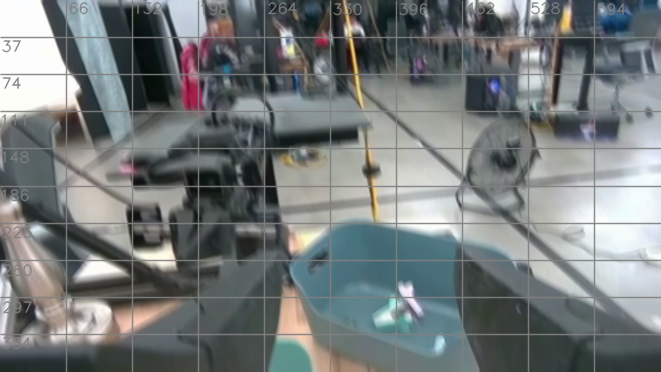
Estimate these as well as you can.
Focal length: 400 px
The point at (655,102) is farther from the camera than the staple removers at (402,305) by 4.01 metres.
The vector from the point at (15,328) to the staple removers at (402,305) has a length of 0.59 metres.
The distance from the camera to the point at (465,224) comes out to 2.56 metres.
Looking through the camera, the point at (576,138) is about 3.79 metres away.
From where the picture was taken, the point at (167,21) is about 5.47 metres away.
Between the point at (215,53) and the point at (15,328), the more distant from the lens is the point at (215,53).
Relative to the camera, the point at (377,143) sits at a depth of 4.22 metres.
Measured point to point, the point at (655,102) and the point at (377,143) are 3.37 metres apart.
